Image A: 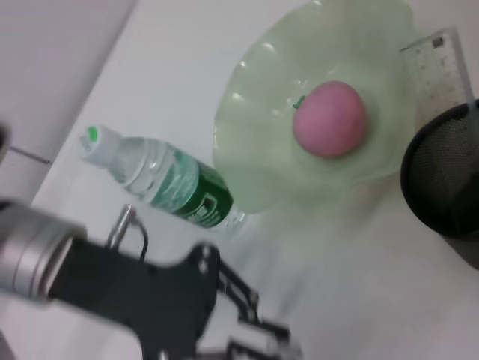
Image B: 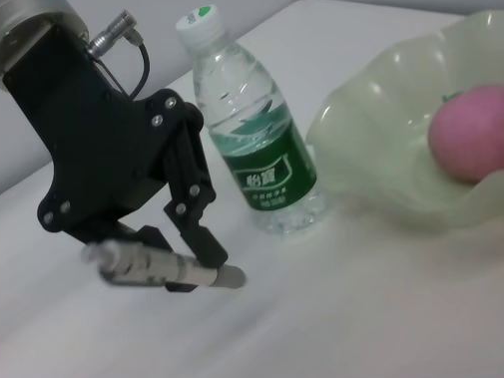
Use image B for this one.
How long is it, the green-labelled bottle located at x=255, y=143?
17.9 centimeters

